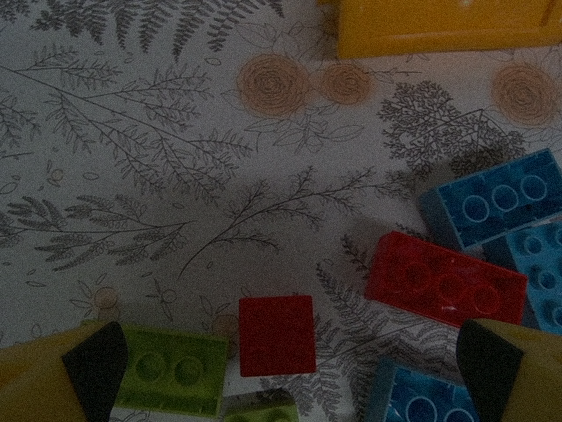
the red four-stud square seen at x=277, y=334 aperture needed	3.1 cm.
